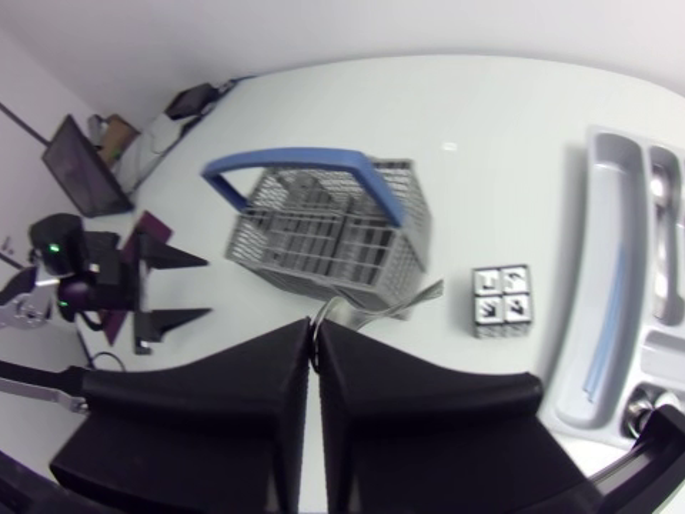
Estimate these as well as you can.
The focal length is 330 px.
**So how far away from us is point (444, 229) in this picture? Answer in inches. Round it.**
16

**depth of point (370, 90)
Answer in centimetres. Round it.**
60

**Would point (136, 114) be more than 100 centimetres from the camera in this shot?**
yes

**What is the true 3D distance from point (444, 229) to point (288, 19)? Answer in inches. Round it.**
25

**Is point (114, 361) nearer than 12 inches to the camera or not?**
no

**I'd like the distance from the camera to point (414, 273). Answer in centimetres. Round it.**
36

